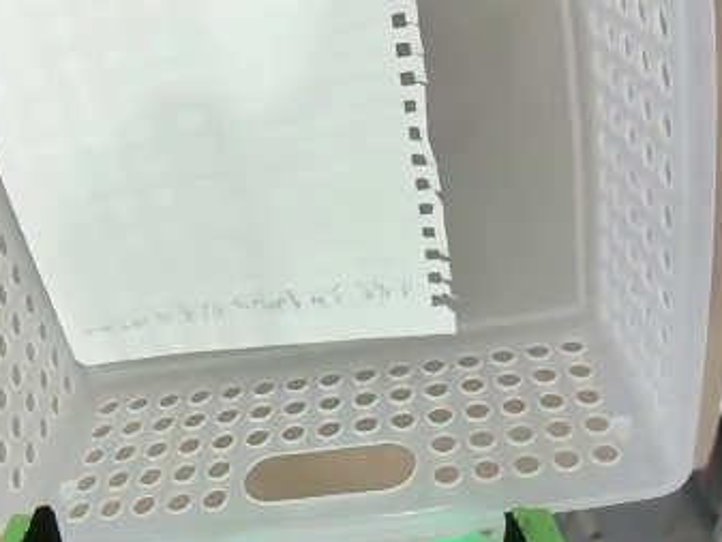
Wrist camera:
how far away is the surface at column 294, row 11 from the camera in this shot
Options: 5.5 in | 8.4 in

8.4 in

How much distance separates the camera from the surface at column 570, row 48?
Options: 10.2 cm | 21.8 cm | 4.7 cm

21.8 cm

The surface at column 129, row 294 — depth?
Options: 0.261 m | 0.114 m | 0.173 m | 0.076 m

0.261 m

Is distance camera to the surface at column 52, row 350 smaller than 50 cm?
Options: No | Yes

Yes

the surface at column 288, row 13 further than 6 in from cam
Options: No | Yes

Yes

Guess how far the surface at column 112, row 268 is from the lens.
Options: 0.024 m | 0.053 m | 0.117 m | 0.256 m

0.256 m

